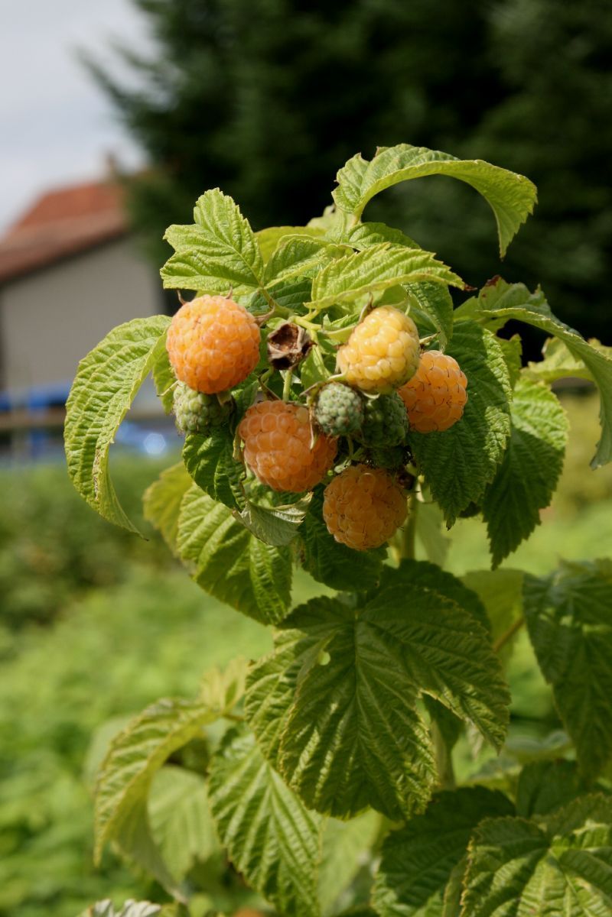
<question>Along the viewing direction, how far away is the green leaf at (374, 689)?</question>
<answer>That's 13.8 in.</answer>
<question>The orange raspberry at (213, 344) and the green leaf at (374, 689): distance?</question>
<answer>Approximately 4.1 in.</answer>
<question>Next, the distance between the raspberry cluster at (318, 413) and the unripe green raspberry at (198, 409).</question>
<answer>Roughly 1.0 in.</answer>
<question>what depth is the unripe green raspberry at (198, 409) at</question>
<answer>Estimated at 11.8 in.</answer>
